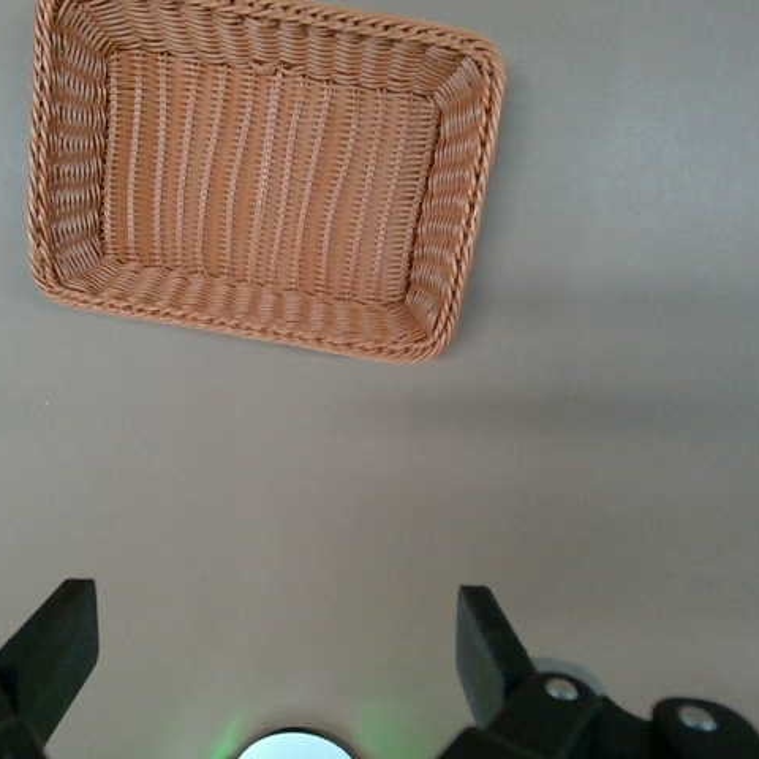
Getting the TCP in line with the basket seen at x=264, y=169 takes 0.033 meters to the left and 0.212 meters up.
The distance between the lens and the basket is 0.511 meters.
